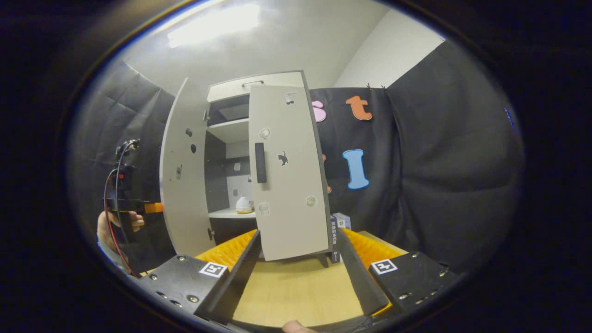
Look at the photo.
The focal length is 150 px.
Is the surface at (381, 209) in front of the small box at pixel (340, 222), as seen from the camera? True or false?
False.
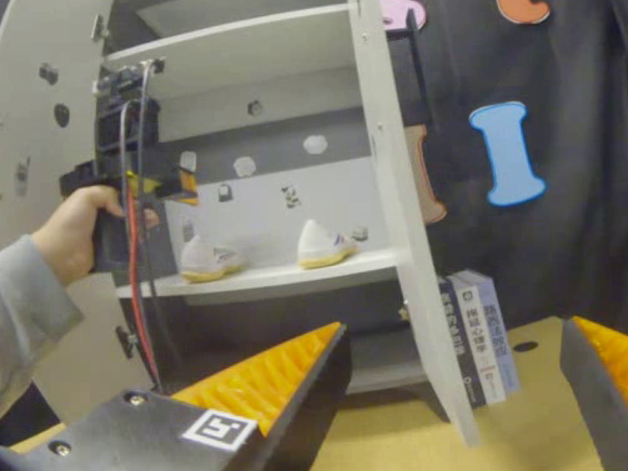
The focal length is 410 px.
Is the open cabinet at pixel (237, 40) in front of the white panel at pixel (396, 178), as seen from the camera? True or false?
False.
